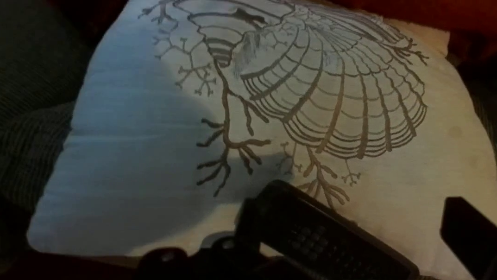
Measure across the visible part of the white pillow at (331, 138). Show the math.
Real size ≈ 38.1 cm
Edges: (72, 119), (493, 150)
Size in the image = sqrt((493 - 72)^2 + (150 - 119)^2) = 422 px
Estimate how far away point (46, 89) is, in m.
0.41
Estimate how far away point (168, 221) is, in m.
0.27
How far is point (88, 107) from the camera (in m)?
0.27
